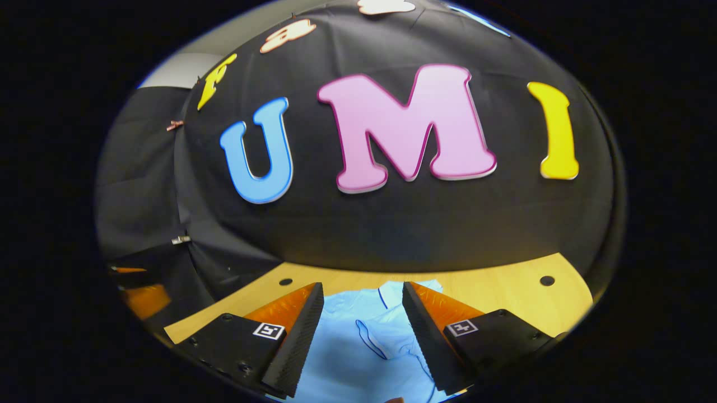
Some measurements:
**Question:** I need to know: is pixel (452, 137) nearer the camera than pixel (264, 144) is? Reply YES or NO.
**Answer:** YES.

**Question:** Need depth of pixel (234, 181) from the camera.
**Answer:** 46.6 centimetres.

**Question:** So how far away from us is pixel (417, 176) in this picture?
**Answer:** 35.6 centimetres.

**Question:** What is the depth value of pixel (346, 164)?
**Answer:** 38.4 centimetres.

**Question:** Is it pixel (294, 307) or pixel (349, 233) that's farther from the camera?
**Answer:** Pixel (349, 233).

